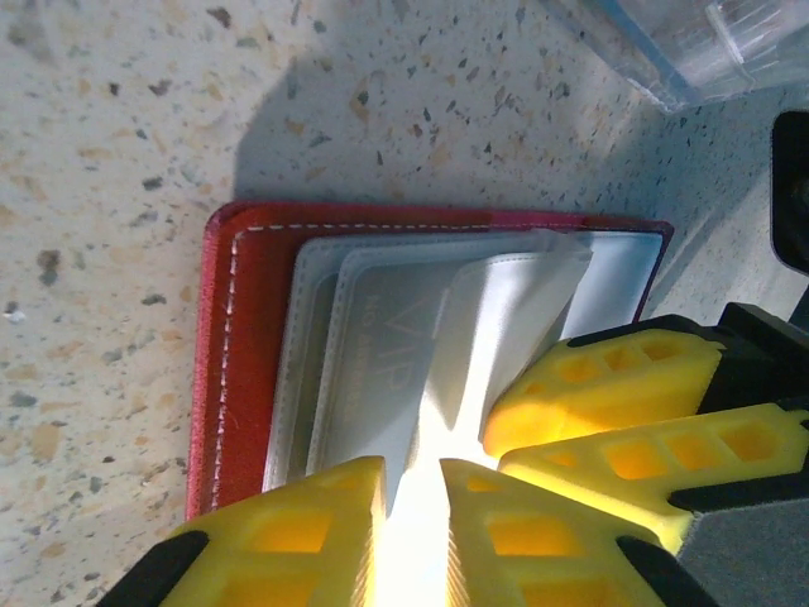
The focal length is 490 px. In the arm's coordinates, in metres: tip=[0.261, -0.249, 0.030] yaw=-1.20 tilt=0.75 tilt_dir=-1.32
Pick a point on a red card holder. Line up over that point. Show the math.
Red card holder: at (254, 239)
Going straight down, the gripper lands at: (370, 446)
Error right in the image ≈ -0.016 m
Error up in the image ≈ 0.050 m
Image right, in the arm's axes = (cos(yaw), sin(yaw)) = (cos(-1.20), sin(-1.20)) = (0.362, -0.932)
Image up, in the arm's axes = (-sin(yaw), cos(yaw)) = (0.932, 0.362)
Move = error right × image right + error up × image up = -0.016 × (0.362, -0.932) + 0.050 × (0.932, 0.362) = (0.041, 0.033) m
Target = tip + move = (0.261, -0.249) + (0.041, 0.033) = (0.302, -0.216) m
Length of the move = √(0.041² + 0.033²) = 0.053 m
Lined up before the move (within 0.02 m)? 0.053 ≥ 0.02, so no
